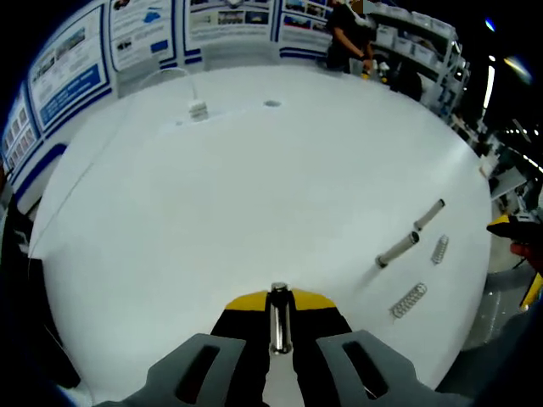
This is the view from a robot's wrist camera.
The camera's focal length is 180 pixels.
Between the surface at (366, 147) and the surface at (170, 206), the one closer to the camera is the surface at (170, 206).
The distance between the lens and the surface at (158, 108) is 36.5 centimetres.
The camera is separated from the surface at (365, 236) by 18.6 centimetres.
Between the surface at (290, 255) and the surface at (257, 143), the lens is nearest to the surface at (290, 255).
